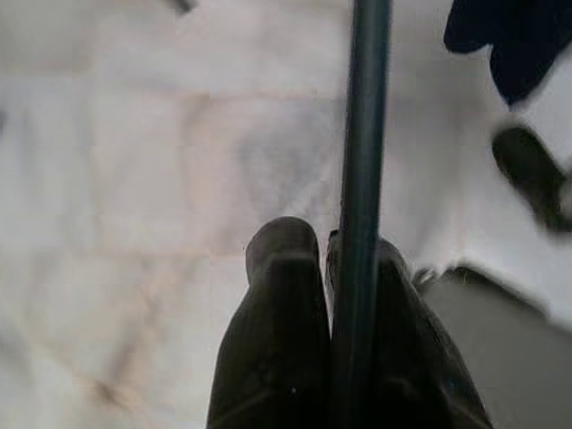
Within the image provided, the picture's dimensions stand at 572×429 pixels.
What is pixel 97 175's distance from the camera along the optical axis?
2.280 ft

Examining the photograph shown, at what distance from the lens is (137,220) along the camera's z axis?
0.685 meters

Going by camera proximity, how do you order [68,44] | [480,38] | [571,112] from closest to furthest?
[480,38]
[571,112]
[68,44]

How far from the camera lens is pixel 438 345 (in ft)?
0.208

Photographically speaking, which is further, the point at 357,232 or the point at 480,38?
the point at 480,38

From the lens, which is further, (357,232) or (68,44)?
(68,44)

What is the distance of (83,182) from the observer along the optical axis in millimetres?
699

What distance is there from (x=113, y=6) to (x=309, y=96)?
1.291 ft

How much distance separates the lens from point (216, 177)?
2.217ft

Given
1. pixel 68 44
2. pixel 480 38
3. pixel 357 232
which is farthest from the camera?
pixel 68 44

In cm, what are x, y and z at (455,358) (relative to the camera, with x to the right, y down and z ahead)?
(2.4, 2.1, 6.4)

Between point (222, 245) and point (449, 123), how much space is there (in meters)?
0.390

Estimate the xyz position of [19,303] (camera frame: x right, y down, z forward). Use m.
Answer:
(-0.438, 0.147, 0.718)

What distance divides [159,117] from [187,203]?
0.473 feet

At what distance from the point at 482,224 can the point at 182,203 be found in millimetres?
453

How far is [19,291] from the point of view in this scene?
0.718 metres

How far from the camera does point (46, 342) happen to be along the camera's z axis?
0.708 metres

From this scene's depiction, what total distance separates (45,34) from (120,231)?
41.5 centimetres

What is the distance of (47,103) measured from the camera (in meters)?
0.751

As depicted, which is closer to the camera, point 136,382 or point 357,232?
point 357,232

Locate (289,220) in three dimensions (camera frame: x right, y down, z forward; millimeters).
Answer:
(1, 1, 100)

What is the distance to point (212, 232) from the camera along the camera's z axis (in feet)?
2.224

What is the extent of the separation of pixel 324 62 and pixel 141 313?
0.482 meters
